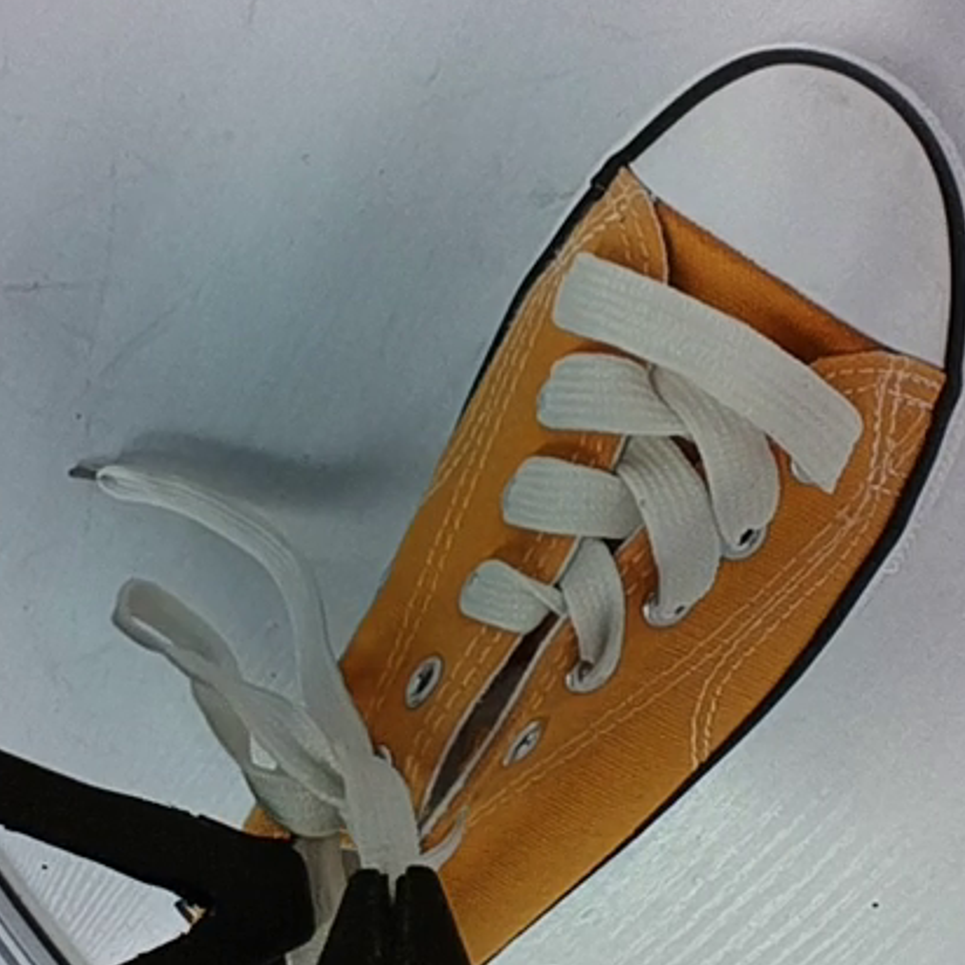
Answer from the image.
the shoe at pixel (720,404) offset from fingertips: 46 mm right / 49 mm up / 45 mm forward
